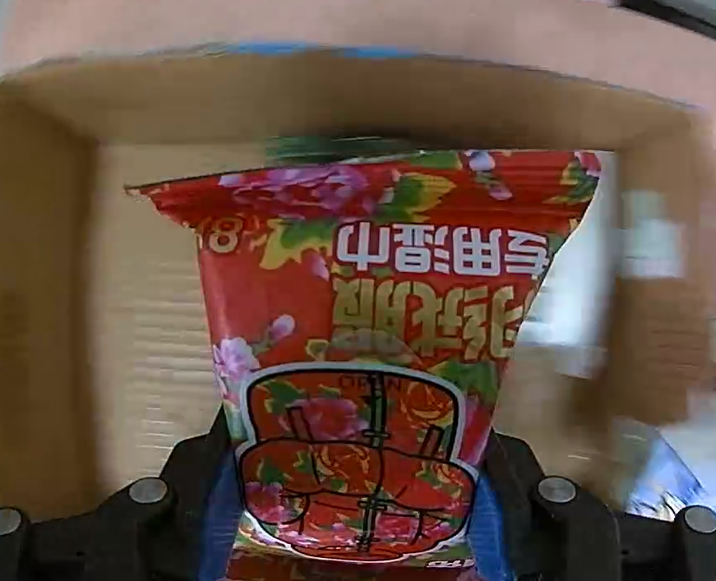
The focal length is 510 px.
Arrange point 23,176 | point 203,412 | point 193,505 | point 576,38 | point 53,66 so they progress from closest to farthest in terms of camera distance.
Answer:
point 193,505
point 53,66
point 23,176
point 203,412
point 576,38

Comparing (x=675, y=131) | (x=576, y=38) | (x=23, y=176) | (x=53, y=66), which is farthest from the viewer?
(x=576, y=38)

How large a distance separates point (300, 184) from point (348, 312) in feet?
0.077

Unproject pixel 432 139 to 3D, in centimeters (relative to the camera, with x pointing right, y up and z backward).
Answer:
(4.2, 8.3, -26.8)

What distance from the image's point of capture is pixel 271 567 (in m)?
0.103

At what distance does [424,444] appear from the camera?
9.0 cm

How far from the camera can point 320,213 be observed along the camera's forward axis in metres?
0.085

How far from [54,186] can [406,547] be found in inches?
9.47

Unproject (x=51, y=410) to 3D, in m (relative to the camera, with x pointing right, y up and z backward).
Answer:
(-0.163, -0.067, -0.229)

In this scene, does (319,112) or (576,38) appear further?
(576,38)

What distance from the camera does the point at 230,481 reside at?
90 mm

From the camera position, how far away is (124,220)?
266 millimetres

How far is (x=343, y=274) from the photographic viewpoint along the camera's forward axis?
8.6cm

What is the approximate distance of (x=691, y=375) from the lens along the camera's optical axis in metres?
0.214

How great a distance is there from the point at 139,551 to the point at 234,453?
0.106ft

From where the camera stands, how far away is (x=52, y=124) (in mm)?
217

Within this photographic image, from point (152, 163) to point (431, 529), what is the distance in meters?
0.249

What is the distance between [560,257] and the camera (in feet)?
0.764

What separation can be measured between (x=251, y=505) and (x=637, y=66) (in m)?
0.384

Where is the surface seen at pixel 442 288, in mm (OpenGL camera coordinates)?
(15, 0, -86)

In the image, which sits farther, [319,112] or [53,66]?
[319,112]

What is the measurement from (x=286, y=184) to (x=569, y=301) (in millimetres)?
195

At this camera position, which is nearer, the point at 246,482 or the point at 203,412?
the point at 246,482
